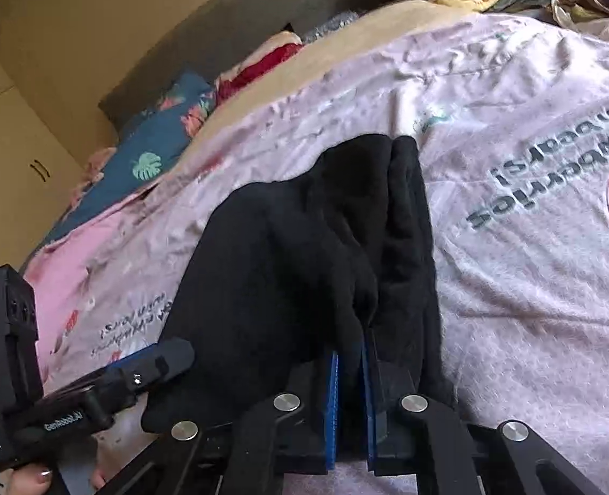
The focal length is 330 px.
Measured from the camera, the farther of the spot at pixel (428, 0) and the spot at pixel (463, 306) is the spot at pixel (428, 0).
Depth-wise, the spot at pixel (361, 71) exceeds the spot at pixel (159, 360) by 358 millimeters.
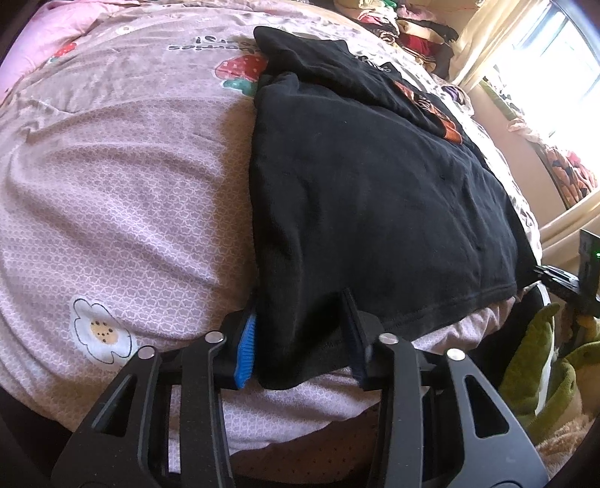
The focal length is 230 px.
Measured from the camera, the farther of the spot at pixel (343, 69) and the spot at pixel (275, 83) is the spot at pixel (343, 69).
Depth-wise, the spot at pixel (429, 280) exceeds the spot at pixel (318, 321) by 33 millimeters.
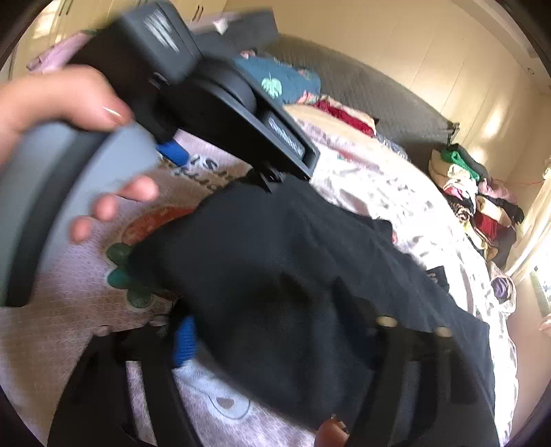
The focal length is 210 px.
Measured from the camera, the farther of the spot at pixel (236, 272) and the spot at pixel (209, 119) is the spot at pixel (236, 272).
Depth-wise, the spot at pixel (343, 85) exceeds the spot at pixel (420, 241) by 1149 millimeters.
